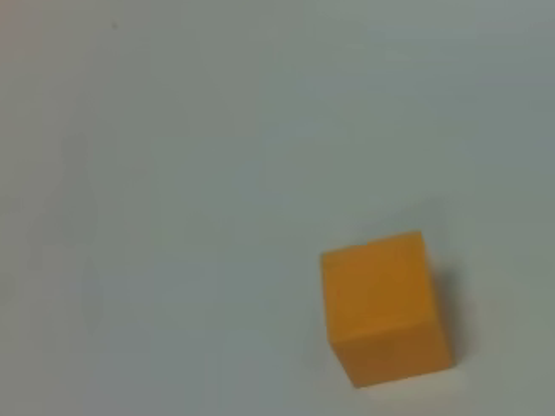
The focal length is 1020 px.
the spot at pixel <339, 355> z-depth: 327 mm
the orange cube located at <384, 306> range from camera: 321 mm
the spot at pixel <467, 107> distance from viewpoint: 409 mm
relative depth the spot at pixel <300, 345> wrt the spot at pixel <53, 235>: -62 mm
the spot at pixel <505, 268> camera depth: 357 mm
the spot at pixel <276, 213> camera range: 399 mm
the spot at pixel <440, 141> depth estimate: 401 mm
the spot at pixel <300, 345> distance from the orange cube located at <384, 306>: 48 mm
